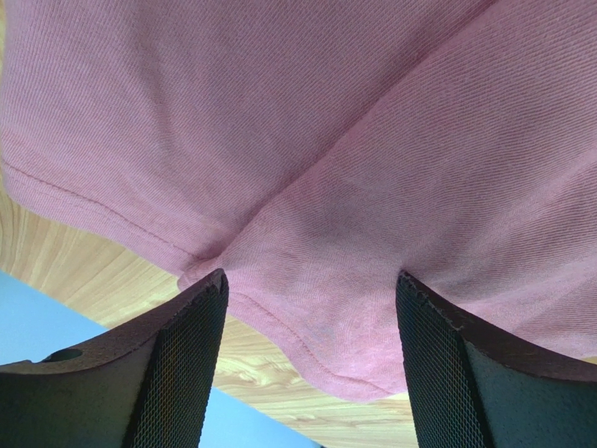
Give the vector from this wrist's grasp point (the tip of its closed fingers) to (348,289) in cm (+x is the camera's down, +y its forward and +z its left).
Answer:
(0.4, 0.3, -1.4)

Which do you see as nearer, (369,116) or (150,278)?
(369,116)

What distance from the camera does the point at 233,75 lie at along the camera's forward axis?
103 mm

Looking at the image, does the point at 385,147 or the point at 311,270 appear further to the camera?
the point at 311,270

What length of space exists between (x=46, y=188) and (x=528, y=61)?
0.166 metres

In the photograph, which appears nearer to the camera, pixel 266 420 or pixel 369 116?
pixel 369 116

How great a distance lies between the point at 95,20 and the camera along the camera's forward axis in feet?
0.322

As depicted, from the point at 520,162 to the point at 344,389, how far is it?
0.509 ft

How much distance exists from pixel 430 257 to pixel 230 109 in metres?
0.075

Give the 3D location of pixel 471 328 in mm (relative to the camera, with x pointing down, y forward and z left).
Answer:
(24, 90, -39)

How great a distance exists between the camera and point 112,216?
6.56 inches

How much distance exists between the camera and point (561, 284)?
4.67 inches

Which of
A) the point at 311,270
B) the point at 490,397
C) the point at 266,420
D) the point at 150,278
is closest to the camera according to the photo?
the point at 490,397

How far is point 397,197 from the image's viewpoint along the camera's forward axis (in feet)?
0.366

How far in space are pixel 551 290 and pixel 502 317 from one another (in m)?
0.021

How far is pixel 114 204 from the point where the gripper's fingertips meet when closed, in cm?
8.3

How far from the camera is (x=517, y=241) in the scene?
109 millimetres

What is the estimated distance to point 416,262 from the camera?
0.130 meters

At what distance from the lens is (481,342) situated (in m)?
0.081

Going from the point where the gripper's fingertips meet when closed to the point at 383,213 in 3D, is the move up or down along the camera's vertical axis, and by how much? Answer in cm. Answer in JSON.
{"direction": "up", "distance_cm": 2.4}

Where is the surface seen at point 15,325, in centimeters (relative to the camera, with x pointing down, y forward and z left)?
(8.3, 33.2, 23.0)

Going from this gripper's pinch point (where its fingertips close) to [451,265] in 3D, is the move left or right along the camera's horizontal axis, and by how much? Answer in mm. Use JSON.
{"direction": "right", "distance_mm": 44}

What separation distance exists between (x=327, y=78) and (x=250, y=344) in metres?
0.196

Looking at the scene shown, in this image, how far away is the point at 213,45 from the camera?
0.322 feet

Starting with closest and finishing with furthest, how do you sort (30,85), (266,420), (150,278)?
(30,85) → (150,278) → (266,420)

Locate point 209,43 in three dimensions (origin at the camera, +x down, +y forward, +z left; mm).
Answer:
(-43, 98, 21)

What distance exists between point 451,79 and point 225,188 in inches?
3.15
